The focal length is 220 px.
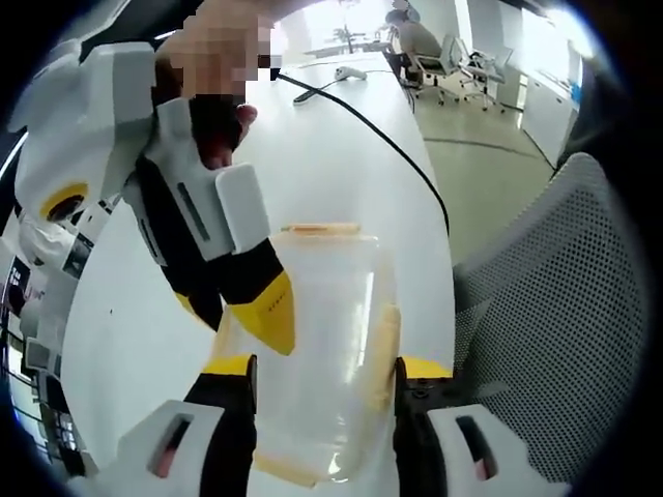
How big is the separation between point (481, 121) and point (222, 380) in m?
2.85

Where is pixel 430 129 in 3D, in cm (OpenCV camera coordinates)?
(96.9, -119.6, 167.0)

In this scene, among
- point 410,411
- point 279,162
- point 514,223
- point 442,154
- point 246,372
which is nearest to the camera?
point 410,411

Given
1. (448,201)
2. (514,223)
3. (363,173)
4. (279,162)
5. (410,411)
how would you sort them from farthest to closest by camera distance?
(448,201)
(279,162)
(363,173)
(514,223)
(410,411)

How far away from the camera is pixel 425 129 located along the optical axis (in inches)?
66.05

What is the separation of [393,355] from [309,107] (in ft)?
1.94

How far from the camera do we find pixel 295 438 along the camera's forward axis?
146 millimetres

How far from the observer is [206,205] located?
0.213 feet

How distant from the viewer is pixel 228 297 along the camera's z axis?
8.7cm

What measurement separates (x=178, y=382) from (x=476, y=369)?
33.5 centimetres

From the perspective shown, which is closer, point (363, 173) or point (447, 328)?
point (447, 328)

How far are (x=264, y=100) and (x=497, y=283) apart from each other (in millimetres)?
859

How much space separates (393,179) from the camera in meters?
0.28

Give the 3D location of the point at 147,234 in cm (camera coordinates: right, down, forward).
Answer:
(-11.4, -1.4, 10.3)

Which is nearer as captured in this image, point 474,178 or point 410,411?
point 410,411

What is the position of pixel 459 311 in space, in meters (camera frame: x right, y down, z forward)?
(0.142, 0.060, 0.203)

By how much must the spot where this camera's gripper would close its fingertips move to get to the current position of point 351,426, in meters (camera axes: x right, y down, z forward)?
(0.022, 0.094, 0.020)

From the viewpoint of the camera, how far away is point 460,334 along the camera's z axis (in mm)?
194

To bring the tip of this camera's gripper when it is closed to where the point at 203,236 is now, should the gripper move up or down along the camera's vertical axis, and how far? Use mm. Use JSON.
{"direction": "up", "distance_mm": 58}

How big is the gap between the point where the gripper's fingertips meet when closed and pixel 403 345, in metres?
0.09

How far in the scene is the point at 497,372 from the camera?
129mm

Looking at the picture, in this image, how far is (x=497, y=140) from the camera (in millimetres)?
1458

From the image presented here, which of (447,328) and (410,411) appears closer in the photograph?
(410,411)

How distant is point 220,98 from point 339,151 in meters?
0.30

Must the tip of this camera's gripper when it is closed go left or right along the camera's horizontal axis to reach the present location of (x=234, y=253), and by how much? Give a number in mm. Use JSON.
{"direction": "left", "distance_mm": 31}

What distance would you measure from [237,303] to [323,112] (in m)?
0.51

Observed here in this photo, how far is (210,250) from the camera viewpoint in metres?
0.07
